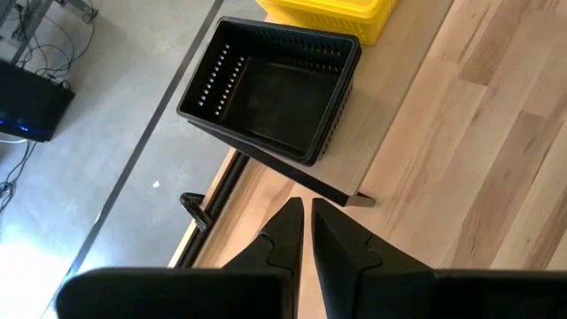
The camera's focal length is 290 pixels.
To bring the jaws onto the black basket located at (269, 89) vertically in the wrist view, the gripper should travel 21 millimeters up.
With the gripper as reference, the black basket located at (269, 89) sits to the left.
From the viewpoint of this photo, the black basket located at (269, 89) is 338 millimeters away.
